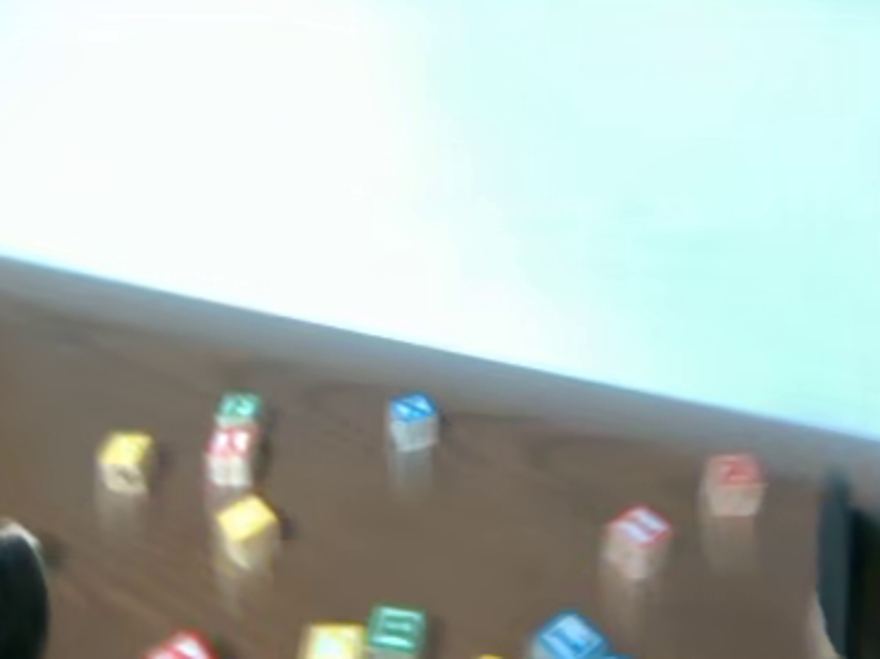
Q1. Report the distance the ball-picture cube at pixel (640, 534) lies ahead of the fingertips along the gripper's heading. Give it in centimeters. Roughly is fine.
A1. About 31 cm, forward only.

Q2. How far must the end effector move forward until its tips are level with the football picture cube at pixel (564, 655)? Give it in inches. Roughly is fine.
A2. 9 in or so.

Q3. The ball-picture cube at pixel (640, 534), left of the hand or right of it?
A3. Right, that's it.

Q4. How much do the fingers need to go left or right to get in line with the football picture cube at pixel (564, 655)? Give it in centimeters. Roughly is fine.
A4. Estimate: 8 cm to the right.

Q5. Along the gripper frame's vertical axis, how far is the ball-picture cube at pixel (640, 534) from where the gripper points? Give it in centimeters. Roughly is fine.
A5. It's 25 cm down in the gripper's frame.

